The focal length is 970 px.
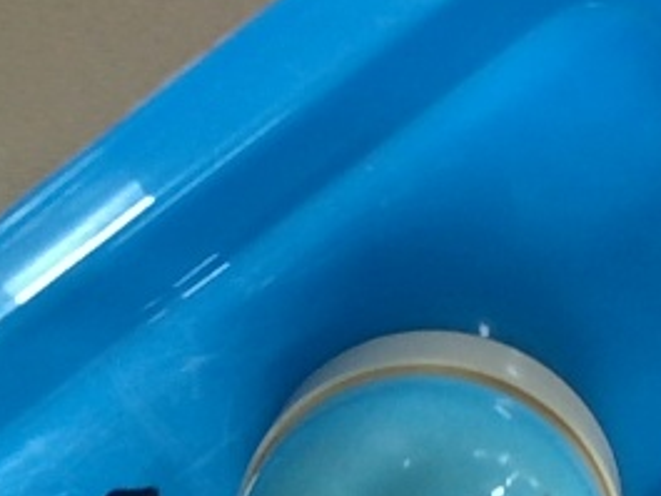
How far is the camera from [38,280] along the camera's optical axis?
14.4cm

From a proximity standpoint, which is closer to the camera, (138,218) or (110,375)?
(138,218)

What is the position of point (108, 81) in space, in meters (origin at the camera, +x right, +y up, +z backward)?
(-0.037, 0.029, -0.171)

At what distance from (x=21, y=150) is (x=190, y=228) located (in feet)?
0.144

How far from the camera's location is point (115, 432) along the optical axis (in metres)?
0.183

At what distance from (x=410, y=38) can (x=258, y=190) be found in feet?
0.121

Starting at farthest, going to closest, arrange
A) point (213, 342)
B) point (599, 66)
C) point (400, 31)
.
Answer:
1. point (213, 342)
2. point (599, 66)
3. point (400, 31)

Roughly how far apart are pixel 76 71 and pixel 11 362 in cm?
4.9

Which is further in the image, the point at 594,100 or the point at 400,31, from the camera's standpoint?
the point at 594,100

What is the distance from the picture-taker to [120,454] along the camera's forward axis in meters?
0.184

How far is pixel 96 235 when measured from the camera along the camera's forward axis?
14.1 cm

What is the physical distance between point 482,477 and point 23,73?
0.103 meters

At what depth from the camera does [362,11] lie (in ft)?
0.414

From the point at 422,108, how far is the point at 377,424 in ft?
0.167

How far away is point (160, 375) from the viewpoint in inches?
7.03

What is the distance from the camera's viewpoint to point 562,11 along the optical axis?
0.485ft

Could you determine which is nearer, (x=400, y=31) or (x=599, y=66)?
(x=400, y=31)

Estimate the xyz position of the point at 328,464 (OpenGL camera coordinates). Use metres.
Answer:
(0.000, -0.030, -0.142)

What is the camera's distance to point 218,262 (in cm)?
17.0

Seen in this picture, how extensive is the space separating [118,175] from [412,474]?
0.189ft

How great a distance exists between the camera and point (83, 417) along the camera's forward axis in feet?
0.601

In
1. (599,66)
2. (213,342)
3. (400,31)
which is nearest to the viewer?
(400,31)

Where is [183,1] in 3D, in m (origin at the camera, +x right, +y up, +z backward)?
(-0.024, 0.042, -0.165)
